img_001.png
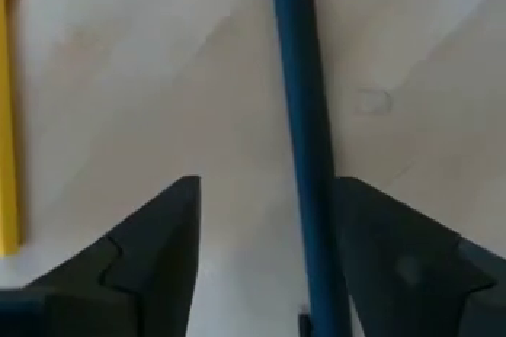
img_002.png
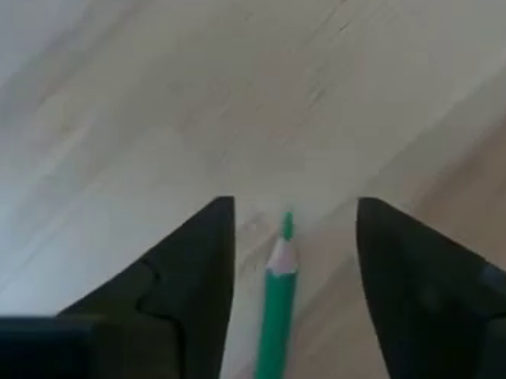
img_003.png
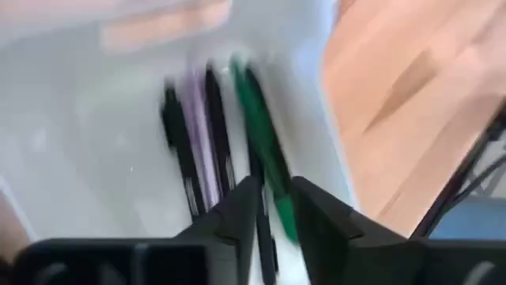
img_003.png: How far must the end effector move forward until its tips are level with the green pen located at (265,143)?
0.078 m.
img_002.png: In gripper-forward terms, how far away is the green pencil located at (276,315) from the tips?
0.010 m.
